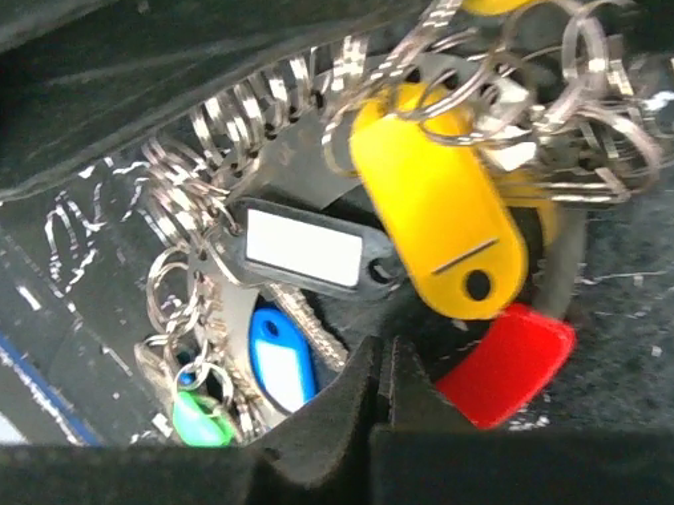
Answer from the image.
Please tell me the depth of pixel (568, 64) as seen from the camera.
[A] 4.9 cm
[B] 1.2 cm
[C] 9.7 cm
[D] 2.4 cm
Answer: [C] 9.7 cm
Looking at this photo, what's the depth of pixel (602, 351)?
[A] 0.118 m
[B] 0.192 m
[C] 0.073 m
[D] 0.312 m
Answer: [A] 0.118 m
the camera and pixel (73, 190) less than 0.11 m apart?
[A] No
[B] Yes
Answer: [A] No
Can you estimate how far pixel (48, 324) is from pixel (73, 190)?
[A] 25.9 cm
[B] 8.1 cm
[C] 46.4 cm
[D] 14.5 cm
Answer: [B] 8.1 cm
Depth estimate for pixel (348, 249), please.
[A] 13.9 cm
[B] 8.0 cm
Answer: [A] 13.9 cm
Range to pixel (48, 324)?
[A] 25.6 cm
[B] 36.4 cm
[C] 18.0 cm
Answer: [A] 25.6 cm
